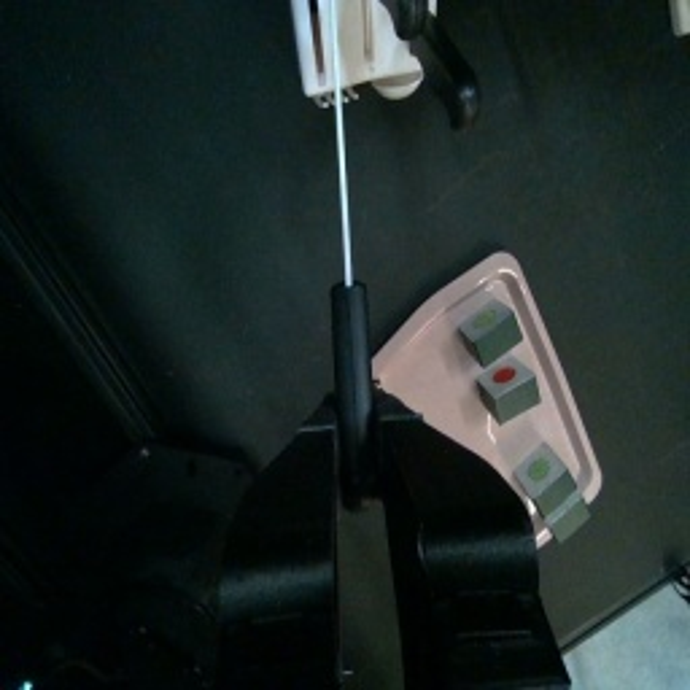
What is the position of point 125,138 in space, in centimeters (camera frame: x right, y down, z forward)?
(-16.1, -11.4, 30.5)

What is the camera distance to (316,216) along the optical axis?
32.2cm

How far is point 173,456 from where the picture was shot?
0.35 meters

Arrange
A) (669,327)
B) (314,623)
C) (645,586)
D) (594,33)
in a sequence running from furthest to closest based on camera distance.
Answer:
1. (645,586)
2. (669,327)
3. (594,33)
4. (314,623)

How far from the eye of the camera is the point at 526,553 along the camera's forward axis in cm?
7.3

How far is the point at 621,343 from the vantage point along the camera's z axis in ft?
1.16

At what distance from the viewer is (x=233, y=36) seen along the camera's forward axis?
0.953 ft

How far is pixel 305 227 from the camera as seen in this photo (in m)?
0.32

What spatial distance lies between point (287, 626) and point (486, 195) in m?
0.30

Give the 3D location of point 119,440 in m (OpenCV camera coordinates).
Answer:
(-0.192, 0.059, 0.356)

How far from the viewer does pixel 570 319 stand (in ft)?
1.14

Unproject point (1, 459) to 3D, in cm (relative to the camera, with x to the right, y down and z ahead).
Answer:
(-29.7, 7.2, 36.0)

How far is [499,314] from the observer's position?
317mm

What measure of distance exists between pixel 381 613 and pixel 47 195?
39.7 cm

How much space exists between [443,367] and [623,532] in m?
0.23

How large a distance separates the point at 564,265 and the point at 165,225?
0.31 metres

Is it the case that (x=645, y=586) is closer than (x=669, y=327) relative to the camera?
No

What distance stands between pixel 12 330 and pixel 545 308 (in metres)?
0.43

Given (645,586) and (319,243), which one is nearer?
(319,243)

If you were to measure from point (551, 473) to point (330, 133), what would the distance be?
0.27m

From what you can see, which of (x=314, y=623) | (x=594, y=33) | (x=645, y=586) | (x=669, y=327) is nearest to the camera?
(x=314, y=623)

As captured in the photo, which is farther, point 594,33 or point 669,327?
point 669,327

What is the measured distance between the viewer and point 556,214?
0.33 meters
